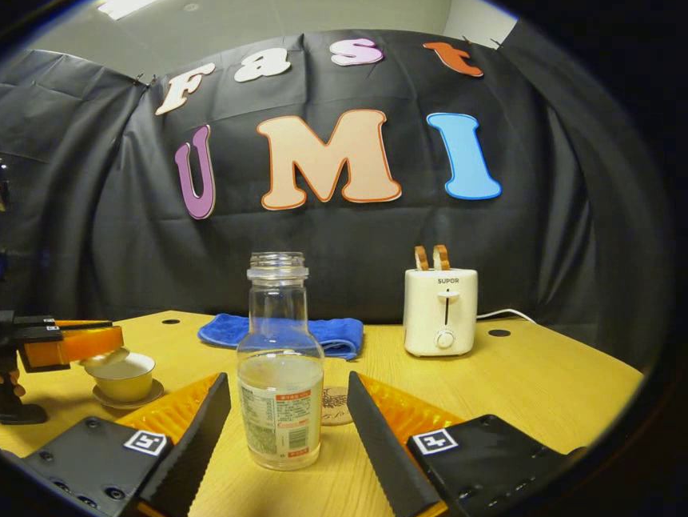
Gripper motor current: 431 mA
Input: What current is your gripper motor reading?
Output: My gripper motor current reads 431 mA.
Input: I need the actual distance from the white toaster at (440, 312) to the coaster at (334, 404), not the on-screen one.
Output: 23.2 centimetres
Input: please estimate depth for the pale teacup at (126, 378)
Output: 15.7 centimetres
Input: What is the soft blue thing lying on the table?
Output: A blue cloth or towel
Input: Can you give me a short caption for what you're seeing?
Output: A robot gripper reaches around a clear bottle on a wooden table, with colorful letters on a black backdrop behind it.
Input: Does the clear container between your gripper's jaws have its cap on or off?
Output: Its cap is off, leaving the threaded neck open.
